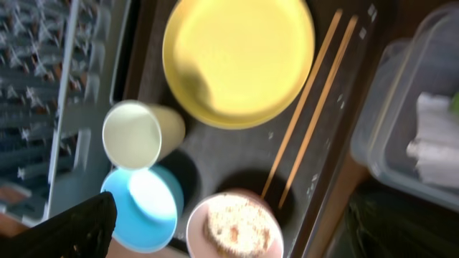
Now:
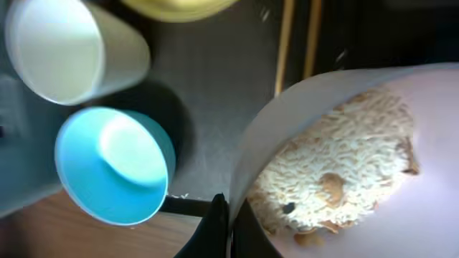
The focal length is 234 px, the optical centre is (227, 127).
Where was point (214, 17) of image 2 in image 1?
[233, 123]
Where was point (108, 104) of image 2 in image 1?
hidden
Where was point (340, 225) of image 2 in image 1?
out of view
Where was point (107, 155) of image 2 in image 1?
[134, 193]
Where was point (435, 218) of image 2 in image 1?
out of view
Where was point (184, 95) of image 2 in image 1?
[201, 167]
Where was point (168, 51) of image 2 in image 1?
[197, 135]
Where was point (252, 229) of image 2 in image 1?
on the gripper
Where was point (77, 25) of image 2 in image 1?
[143, 113]
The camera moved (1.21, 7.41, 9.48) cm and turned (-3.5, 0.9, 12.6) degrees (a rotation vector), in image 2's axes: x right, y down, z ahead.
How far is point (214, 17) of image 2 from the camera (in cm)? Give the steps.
Match in image 1: (233, 123)
Lens distortion: small
Without the rotation = (233, 123) rotated by (3.5, -0.9, -12.6) degrees = (227, 108)
Shift in y = 108 − 17 = 91 px
Pixels from centre = 108 − 127 = -19 px
Depth = (focal length × move down − pixels from centre × move ahead) / shift = (234 × 7.41 − (-19) × 9.48) / 91 = (1733.94 − (-180.12)) / 91 = 1914.06 / 91 = 21.0 cm
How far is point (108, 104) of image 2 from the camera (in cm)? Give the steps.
Match in image 1: hidden, so can't triangulate
Depth ≈ 24.9 cm
